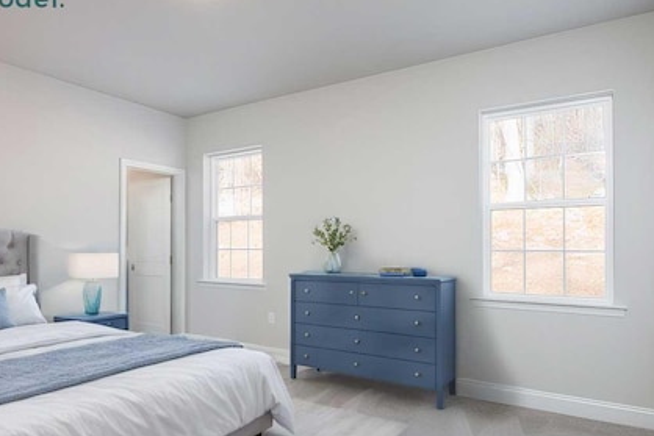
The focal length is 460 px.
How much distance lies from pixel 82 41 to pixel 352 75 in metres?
2.14

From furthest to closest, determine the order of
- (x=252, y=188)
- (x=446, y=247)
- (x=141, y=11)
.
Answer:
1. (x=252, y=188)
2. (x=446, y=247)
3. (x=141, y=11)

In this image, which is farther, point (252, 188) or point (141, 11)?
point (252, 188)

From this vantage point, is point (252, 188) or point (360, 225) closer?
point (360, 225)

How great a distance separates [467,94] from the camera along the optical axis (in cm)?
369

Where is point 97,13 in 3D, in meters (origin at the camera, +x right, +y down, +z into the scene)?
(-1.48, -1.31, 3.07)

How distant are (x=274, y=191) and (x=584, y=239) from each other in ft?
9.18

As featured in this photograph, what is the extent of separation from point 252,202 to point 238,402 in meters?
2.92

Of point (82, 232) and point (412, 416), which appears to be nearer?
point (412, 416)

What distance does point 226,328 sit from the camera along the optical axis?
501 cm

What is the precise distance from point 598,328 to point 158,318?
176 inches

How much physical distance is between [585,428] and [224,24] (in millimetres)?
3568

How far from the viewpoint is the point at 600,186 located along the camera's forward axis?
326 cm

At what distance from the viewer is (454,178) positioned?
3.70 metres

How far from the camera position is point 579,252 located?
10.8 ft

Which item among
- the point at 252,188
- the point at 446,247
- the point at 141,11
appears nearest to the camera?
the point at 141,11

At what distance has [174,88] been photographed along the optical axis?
4442 millimetres

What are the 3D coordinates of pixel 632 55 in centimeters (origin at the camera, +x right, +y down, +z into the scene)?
(198, -104, 313)

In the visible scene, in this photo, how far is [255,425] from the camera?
101 inches

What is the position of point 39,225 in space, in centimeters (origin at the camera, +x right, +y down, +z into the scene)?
(-250, 8, 401)

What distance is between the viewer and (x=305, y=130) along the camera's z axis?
15.0ft

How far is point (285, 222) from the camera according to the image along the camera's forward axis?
4672 mm

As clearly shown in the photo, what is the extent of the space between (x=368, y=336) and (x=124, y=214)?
2.79 metres
